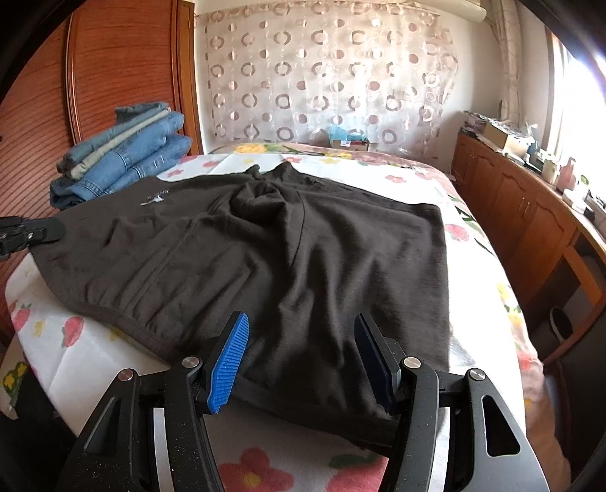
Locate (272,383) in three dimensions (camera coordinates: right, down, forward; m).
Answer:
(-0.015, 0.065, 0.111)

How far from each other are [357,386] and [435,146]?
2200mm

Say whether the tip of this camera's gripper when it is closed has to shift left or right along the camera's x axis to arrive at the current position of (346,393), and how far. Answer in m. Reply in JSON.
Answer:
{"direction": "right", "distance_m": 0.022}

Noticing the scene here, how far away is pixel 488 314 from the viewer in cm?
14.6

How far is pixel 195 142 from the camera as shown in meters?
1.916

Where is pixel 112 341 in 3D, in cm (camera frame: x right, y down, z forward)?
(-14.4, 6.2, 12.8)

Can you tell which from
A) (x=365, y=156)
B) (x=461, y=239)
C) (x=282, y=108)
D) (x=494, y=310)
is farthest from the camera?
(x=282, y=108)

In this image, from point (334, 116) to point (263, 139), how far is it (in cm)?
68.8

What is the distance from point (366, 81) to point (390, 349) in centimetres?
209.9

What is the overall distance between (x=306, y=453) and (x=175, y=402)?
0.076 m

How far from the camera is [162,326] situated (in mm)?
135

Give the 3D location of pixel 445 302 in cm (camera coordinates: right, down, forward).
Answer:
(10.7, 3.2, 15.0)

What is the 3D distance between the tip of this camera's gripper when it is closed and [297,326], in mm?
9

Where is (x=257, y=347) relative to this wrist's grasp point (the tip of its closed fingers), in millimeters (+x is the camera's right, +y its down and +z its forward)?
(-27, 14, -2)

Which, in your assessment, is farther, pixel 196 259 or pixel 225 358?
pixel 196 259

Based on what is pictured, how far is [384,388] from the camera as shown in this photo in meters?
0.069

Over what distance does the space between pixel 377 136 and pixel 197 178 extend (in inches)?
75.29

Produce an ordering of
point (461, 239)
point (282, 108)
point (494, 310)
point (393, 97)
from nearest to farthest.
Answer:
point (494, 310), point (461, 239), point (393, 97), point (282, 108)

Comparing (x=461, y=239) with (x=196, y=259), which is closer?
(x=196, y=259)

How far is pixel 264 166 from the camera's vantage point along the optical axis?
1.218 feet

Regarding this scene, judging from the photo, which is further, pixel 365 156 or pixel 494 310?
pixel 365 156

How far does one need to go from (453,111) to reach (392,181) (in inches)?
77.63

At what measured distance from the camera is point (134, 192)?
0.278m

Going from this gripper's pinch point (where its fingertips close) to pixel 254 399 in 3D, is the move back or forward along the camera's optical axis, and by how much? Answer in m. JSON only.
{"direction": "back", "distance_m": 0.025}

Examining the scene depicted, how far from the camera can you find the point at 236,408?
0.106 meters

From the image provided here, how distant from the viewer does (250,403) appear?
10.3cm

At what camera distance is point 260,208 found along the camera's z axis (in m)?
0.219
